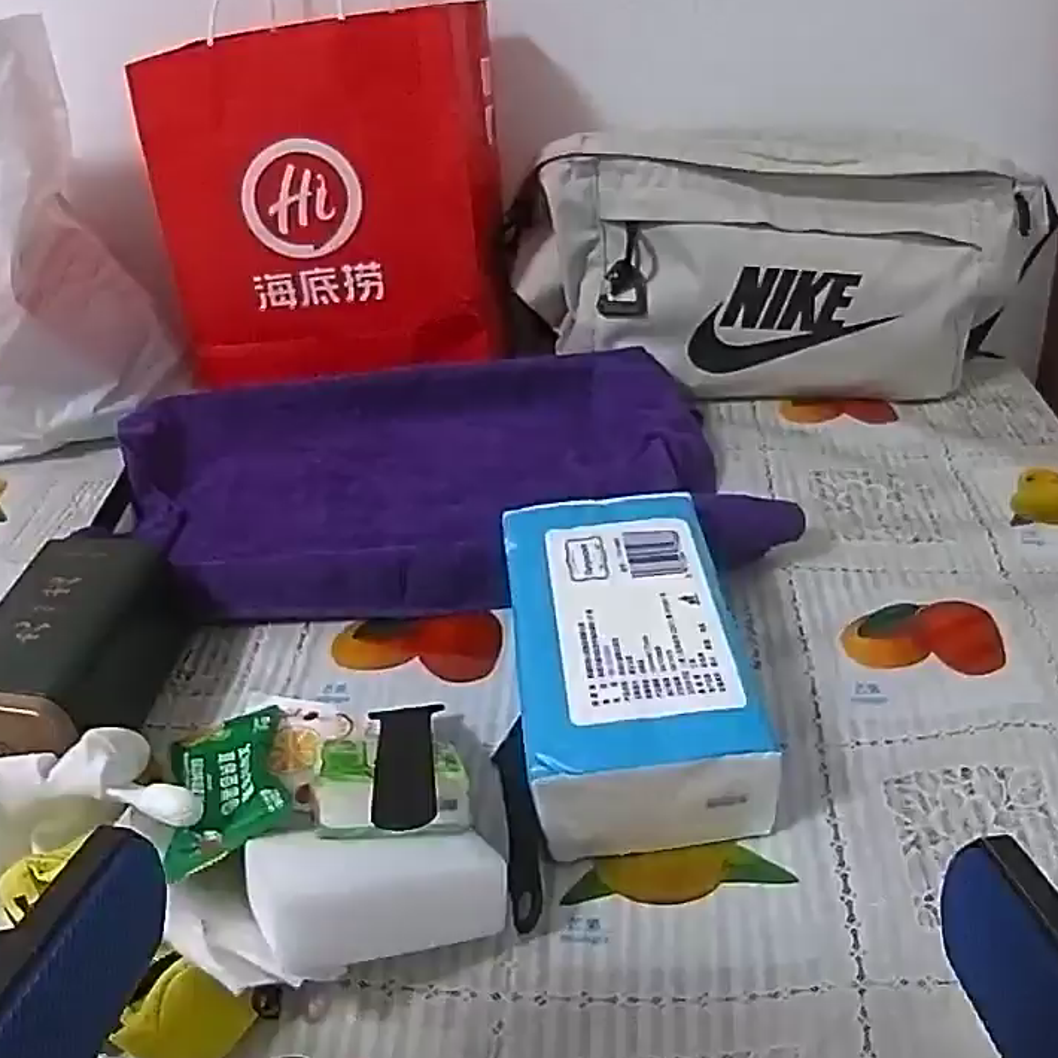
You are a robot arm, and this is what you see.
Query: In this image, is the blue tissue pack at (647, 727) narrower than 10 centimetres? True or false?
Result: True
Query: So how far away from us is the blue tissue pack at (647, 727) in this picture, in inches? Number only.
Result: 12.5
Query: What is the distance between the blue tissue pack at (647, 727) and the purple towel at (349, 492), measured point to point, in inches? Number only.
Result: 11.8
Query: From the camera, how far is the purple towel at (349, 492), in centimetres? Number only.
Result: 55.1
